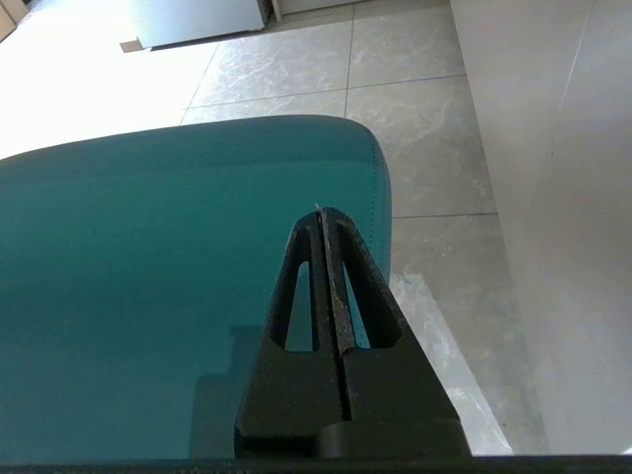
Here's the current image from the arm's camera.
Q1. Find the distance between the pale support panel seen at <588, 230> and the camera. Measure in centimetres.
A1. Roughly 49.3 cm.

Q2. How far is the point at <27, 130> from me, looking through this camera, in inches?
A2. Roughly 61.7 in.

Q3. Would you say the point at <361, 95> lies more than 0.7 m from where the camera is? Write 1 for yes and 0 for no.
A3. 1

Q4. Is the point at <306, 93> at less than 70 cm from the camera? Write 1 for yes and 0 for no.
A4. 0

